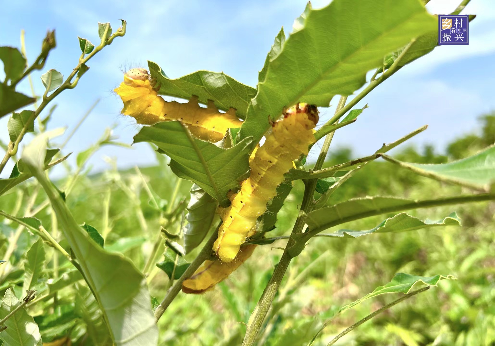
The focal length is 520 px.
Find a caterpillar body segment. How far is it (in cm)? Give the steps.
Pixel: (265, 177)
Edge pixels: (219, 256), (308, 105)
Size in the image = sqrt((308 - 219)^2 + (256 - 105)^2) = 175 px
Real size: about 6.6 cm
Distance from the camera = focal length * real size / size in the image = 520 * 6.6 / 175 = 19.6 cm
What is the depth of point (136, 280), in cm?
14.5
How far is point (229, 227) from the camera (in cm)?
20.0
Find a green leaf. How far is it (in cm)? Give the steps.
Pixel: (375, 208)
Edge pixels: (306, 219), (493, 195)
Size in the image = sqrt((493 - 306)^2 + (219 - 195)^2) = 189 px
Real size: about 6.3 cm
Distance from the camera = focal length * real size / size in the image = 520 * 6.3 / 189 = 17.3 cm
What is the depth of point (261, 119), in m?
0.18
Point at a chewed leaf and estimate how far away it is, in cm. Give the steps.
Pixel: (399, 225)
Edge pixels: (319, 234), (460, 219)
Size in the image = sqrt((460 - 319)^2 + (234 - 219)^2) = 142 px
Real size: about 5.2 cm
Distance from the camera = focal length * real size / size in the image = 520 * 5.2 / 142 = 19.0 cm
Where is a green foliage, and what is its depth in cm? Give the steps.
Pixel: (199, 157)
Edge pixels: (141, 129), (242, 179)
Size in the image = sqrt((242 - 141)^2 + (179 - 129)^2) = 113 px
Real size: about 3.9 cm
Distance from the camera = focal length * real size / size in the image = 520 * 3.9 / 113 = 17.9 cm
